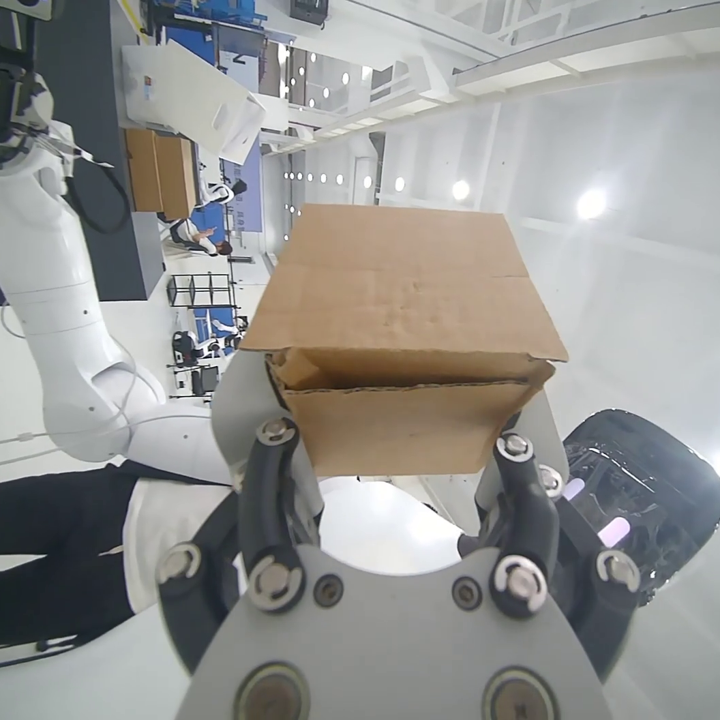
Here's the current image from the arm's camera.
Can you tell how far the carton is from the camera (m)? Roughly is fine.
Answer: Its depth is about 0.09 m.
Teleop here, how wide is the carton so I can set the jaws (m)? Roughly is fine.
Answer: Just about 0.08 m.
